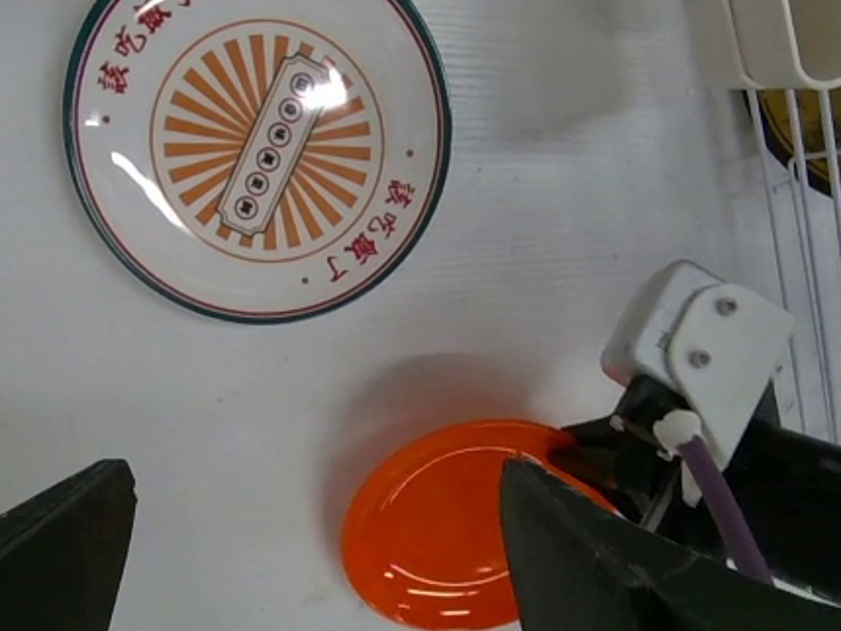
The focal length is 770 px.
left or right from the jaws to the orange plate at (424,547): right
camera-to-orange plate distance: 43.5 cm
